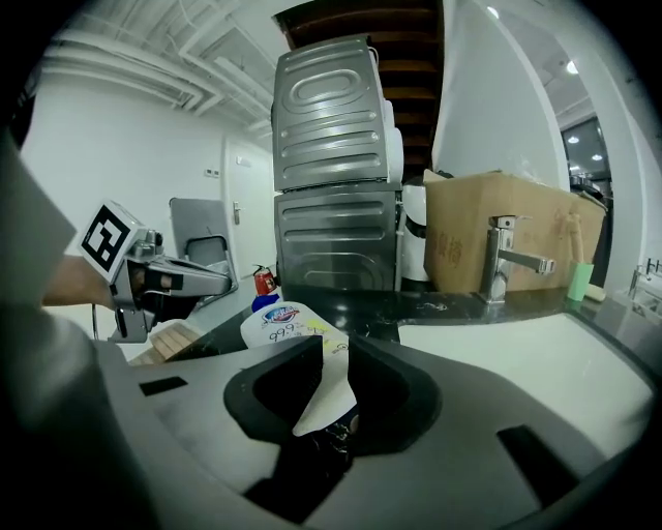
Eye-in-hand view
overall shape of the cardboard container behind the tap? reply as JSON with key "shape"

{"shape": "box"}

Estimate depth: the cardboard box @ <460, 230>. Answer in centimeters. Number only.

38.4

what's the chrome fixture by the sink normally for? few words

running water into the sink

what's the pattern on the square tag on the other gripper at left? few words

black and white blocky fiducial marker

